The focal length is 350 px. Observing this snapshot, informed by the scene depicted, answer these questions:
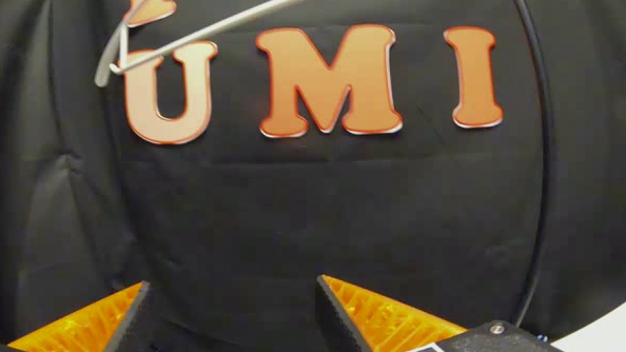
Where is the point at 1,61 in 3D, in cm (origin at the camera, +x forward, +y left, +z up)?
(66.3, 97.1, 38.6)

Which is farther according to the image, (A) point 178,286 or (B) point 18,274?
(A) point 178,286

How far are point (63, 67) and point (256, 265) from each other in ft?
3.383

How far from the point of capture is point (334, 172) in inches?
37.40

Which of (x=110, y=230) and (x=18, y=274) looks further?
(x=110, y=230)

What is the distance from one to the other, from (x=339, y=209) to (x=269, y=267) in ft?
0.985

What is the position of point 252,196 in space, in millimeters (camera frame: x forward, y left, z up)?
(973, 174, -70)

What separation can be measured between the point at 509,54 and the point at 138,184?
129.6 cm

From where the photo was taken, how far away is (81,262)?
95.5 centimetres

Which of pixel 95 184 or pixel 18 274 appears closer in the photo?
pixel 18 274

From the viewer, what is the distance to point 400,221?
38.36 inches

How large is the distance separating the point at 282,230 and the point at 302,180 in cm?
18.0

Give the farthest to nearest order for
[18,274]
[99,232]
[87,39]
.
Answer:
[99,232]
[87,39]
[18,274]

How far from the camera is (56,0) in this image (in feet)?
2.750

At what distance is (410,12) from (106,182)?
119.1 cm

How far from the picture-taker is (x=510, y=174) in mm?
938

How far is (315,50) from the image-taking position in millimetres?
889

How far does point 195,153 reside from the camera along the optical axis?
3.127 feet

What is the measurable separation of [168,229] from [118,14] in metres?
0.857

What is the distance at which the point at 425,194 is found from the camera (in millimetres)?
957

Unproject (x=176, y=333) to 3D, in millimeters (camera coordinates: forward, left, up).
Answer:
(1100, 468, -715)

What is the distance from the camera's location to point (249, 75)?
0.900 meters

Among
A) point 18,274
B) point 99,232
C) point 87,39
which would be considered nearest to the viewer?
point 18,274
